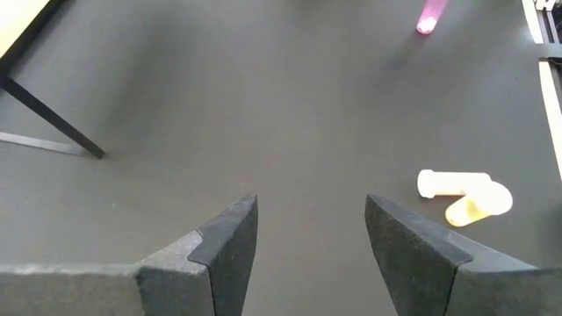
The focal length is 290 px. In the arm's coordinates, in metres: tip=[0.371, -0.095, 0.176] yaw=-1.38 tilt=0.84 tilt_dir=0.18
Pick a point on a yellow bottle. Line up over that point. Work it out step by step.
Yellow bottle: pixel (486, 201)
Spot straight below the gripper: (294, 271)
Error right in the image ≈ 0.155 m
Error up in the image ≈ 0.043 m
Image right, in the arm's axes = (cos(yaw), sin(yaw)) = (cos(-1.38), sin(-1.38)) = (0.190, -0.982)
Image up, in the arm's axes = (-sin(yaw), cos(yaw)) = (0.982, 0.190)
Move = error right × image right + error up × image up = 0.155 × (0.190, -0.982) + 0.043 × (0.982, 0.190) = (0.072, -0.144) m
Goal = tip + move = (0.371, -0.095) + (0.072, -0.144) = (0.443, -0.239) m
Length of the move = √(0.072² + (-0.144)²) = 0.161 m
Lined up before moving (within 0.02 m)? 0.161 ≥ 0.02, so no
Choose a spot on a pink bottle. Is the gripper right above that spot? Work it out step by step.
Pink bottle: pixel (424, 26)
Spot straight below the gripper: (294, 271)
Error right in the image ≈ 0.188 m
Error up in the image ≈ 0.316 m
Image right, in the arm's axes = (cos(yaw), sin(yaw)) = (cos(-1.38), sin(-1.38)) = (0.190, -0.982)
Image up, in the arm's axes = (-sin(yaw), cos(yaw)) = (0.982, 0.190)
Move = error right × image right + error up × image up = 0.188 × (0.190, -0.982) + 0.316 × (0.982, 0.190) = (0.346, -0.125) m
Goal = tip + move = (0.371, -0.095) + (0.346, -0.125) = (0.717, -0.220) m
Length of the move = √(0.346² + (-0.125)²) = 0.368 m
Lined up (within 0.02 m)? 0.368 ≥ 0.02, so no
